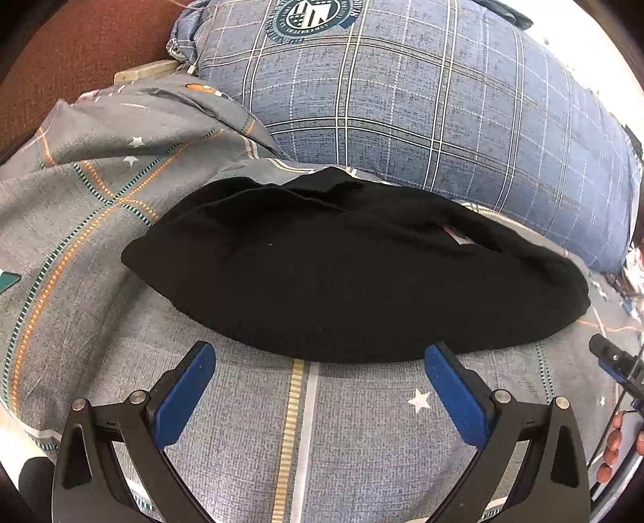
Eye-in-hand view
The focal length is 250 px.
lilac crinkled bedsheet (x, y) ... Can't see any lilac crinkled bedsheet
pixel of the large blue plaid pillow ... column 403, row 101
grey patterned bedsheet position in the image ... column 322, row 435
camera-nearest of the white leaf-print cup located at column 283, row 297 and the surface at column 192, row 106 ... No white leaf-print cup visible
